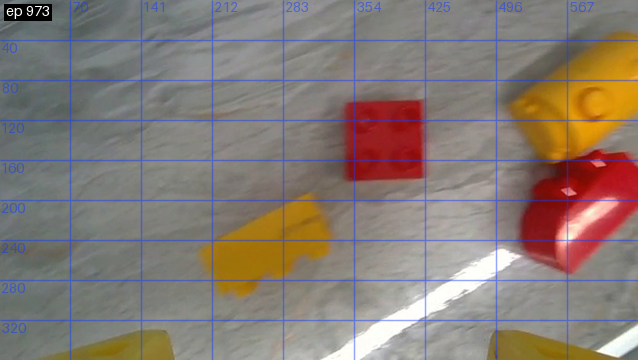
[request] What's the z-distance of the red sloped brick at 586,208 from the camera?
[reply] 0.160 m
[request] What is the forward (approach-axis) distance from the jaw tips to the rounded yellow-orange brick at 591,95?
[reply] 0.091 m
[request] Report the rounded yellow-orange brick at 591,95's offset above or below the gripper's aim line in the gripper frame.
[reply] Up 0.036 m
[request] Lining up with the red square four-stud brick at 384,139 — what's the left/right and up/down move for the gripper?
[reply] Right 0.022 m / up 0.017 m
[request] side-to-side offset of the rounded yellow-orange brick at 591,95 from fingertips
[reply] Right 0.097 m
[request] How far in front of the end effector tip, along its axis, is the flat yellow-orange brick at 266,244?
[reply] 0.066 m
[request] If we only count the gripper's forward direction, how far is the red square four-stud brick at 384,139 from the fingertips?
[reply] 0.096 m
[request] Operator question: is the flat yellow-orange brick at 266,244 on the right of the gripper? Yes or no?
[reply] No
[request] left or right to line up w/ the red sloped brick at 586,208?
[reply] Right
